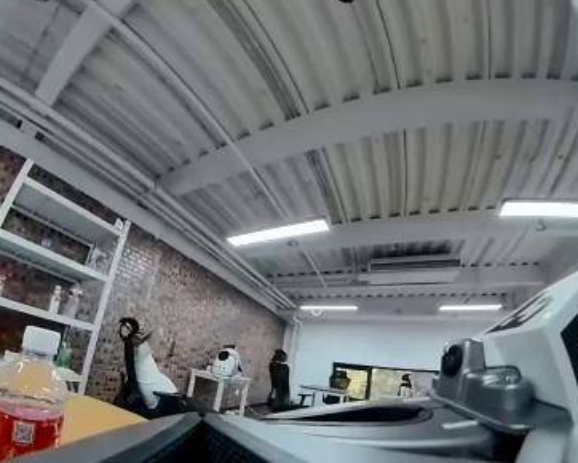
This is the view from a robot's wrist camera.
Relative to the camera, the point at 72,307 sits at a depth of 1244 mm.
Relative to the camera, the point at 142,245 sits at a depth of 2583 mm.
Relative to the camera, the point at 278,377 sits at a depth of 3016 mm.
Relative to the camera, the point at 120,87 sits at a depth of 1732 mm.
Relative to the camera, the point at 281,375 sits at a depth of 3010 mm.
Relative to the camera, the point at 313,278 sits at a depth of 4778 mm.
